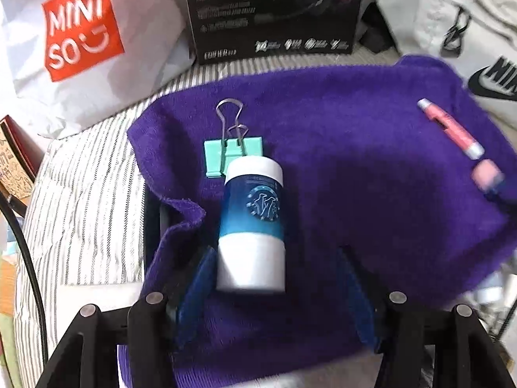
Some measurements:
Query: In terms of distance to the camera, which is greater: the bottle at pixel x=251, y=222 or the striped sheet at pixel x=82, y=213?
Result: the striped sheet
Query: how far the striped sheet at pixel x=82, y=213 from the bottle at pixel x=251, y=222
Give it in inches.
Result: 6.6 inches
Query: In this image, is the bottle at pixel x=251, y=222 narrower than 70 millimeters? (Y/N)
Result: Y
